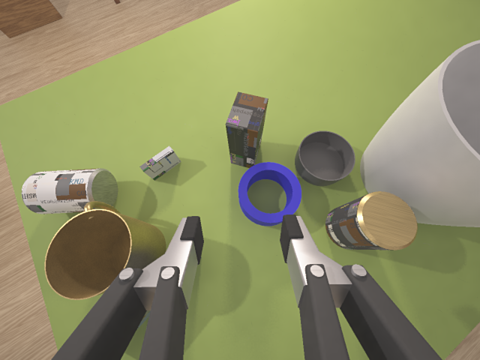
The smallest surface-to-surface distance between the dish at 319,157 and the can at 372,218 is 42 mm.
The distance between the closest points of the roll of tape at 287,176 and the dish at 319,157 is 27 mm.
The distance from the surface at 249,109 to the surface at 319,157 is 194 mm.
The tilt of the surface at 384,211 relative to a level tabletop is 0°.
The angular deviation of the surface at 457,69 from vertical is 3°.
